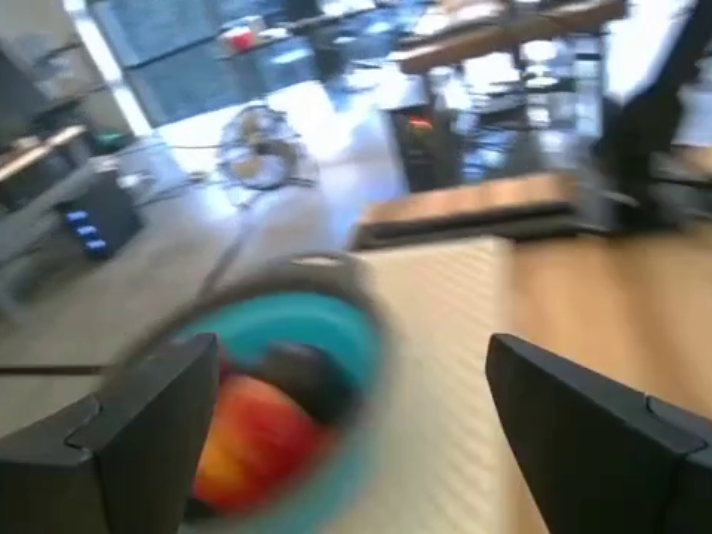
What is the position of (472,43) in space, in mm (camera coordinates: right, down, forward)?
(389, -753, 1658)

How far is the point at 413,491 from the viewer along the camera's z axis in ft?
0.89

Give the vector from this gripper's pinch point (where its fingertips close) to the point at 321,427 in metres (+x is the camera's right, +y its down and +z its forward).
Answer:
(-0.021, 0.067, 0.150)

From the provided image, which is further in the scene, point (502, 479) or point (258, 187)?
point (258, 187)

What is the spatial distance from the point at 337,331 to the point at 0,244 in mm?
3314

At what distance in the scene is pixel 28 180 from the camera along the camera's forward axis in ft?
10.00

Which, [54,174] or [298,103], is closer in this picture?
[54,174]

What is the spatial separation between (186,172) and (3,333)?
6.352ft

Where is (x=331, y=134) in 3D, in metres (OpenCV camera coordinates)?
(-0.200, -1.039, 3.775)

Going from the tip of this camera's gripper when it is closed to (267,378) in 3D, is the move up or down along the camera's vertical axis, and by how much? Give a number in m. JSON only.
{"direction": "down", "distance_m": 0.044}

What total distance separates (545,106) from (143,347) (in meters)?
2.76

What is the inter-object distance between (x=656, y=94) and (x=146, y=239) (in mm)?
3275

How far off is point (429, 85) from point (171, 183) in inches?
110.45

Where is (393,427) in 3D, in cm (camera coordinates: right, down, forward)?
(2.3, 10.3, 30.8)

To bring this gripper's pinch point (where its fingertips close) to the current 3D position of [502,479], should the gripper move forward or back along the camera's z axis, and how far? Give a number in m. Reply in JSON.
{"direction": "forward", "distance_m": 0.152}

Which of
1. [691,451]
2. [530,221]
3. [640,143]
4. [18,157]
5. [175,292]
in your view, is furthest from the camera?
[18,157]

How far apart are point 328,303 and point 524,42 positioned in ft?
5.30

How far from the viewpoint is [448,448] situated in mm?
286

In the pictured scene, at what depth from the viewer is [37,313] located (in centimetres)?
280.4

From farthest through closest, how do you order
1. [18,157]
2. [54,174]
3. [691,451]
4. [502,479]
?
[54,174]
[18,157]
[502,479]
[691,451]

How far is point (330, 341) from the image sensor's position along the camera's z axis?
1.042 ft

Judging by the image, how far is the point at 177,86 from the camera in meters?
4.46

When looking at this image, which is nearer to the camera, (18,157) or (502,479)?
(502,479)

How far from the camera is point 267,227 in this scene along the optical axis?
282.7 centimetres

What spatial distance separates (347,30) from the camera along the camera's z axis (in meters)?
3.82

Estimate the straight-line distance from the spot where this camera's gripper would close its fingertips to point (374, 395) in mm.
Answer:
146

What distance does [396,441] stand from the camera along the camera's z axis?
30.0 centimetres
